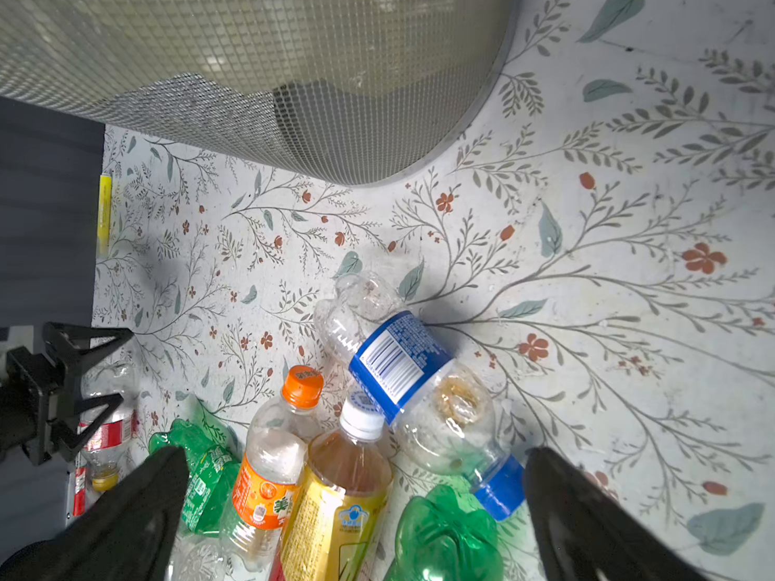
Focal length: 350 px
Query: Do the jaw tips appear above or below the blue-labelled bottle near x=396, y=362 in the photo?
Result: below
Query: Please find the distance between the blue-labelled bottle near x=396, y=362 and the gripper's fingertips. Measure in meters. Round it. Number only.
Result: 0.11
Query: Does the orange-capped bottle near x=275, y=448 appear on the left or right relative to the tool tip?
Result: left
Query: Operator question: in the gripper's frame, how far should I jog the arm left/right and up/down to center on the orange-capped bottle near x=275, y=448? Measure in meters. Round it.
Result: 0.07 left / 0.15 down
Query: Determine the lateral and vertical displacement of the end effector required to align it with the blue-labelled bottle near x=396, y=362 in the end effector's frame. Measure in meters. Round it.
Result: 0.02 right / 0.05 down
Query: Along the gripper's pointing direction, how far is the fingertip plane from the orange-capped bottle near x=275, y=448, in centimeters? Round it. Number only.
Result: 12
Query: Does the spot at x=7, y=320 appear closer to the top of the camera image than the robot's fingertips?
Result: yes
